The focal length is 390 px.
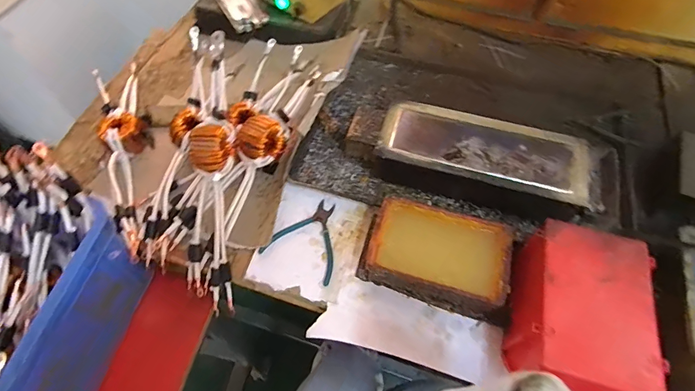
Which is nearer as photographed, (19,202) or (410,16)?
(19,202)

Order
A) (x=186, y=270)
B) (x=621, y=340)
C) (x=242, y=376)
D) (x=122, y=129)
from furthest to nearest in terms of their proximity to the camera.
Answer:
(x=242, y=376), (x=122, y=129), (x=186, y=270), (x=621, y=340)

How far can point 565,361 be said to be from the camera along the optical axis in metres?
0.468

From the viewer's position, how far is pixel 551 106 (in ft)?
2.925

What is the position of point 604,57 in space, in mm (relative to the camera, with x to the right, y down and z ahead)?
(618, -333, 952)

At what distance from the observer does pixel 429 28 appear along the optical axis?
1.000 metres

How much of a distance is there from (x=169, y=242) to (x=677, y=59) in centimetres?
119.6

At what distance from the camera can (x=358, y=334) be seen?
573mm

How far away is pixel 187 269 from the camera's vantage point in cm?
65.9

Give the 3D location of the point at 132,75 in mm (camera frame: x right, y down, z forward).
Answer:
(-485, -269, 865)

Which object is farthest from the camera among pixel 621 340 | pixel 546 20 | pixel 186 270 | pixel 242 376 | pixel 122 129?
pixel 242 376

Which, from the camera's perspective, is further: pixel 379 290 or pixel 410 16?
pixel 410 16

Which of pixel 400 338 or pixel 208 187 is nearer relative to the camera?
pixel 400 338

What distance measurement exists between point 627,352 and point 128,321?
0.723 m

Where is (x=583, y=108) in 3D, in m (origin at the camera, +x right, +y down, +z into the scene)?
(0.528, -0.194, 0.883)

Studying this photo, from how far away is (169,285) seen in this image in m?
0.664

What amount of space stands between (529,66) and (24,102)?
1.680 m

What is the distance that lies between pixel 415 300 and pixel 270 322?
0.689 m

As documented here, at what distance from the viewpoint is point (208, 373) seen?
1076mm

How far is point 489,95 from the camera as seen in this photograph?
0.897m

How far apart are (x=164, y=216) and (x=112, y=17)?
1016 mm

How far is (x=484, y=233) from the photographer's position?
60.9 cm

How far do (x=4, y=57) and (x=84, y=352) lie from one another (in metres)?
1.180
